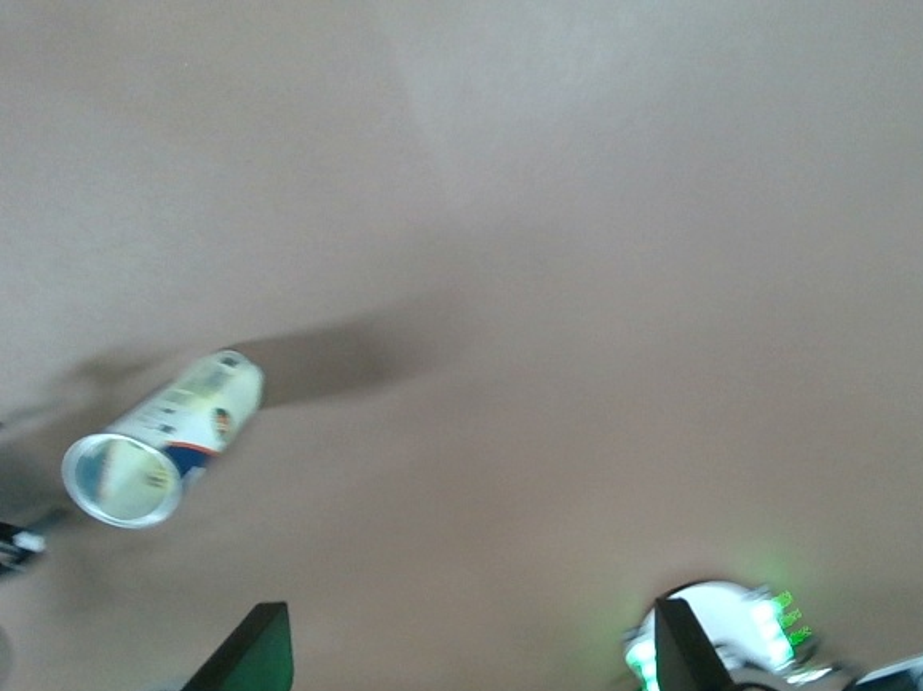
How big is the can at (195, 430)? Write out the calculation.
Actual span ≈ 19.7 cm
Opposite edges: (81, 506), (262, 386)
Span in pixels = sqrt((262 - 81)^2 + (506 - 386)^2) = 217 px
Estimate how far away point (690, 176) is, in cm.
58.4
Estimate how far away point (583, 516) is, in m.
0.716
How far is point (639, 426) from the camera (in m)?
0.678
